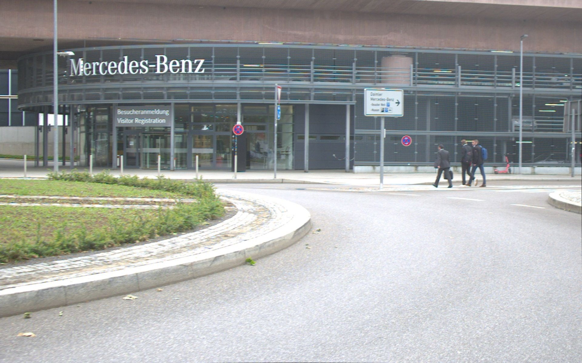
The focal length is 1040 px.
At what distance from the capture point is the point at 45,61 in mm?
65477

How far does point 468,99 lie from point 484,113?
618 cm

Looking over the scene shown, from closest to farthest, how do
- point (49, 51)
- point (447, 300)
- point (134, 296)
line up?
1. point (134, 296)
2. point (447, 300)
3. point (49, 51)

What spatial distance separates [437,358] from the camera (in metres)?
7.50

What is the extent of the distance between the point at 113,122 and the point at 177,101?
558 cm

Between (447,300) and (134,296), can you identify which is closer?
(134,296)

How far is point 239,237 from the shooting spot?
14.5 metres

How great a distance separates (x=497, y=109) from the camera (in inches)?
2570

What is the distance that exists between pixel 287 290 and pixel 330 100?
161 ft

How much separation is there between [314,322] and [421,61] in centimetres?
5860

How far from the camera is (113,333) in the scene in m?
8.05

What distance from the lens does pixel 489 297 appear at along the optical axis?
34.5 ft

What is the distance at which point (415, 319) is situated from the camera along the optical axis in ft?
30.0

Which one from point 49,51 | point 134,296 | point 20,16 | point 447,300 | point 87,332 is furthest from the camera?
point 49,51

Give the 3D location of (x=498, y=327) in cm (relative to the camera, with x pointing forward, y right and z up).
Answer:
(878, 177, -126)

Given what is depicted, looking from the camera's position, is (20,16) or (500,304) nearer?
(500,304)

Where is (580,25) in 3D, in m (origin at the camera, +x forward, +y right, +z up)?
(68.43, 19.20, 10.00)

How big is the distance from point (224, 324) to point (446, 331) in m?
1.85

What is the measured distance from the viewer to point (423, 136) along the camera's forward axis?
64895mm

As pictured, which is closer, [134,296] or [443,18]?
[134,296]

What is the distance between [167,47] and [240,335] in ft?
193

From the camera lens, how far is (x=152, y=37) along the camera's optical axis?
205 feet

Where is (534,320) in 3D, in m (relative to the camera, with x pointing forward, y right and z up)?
(9.19, 2.17, -1.26)
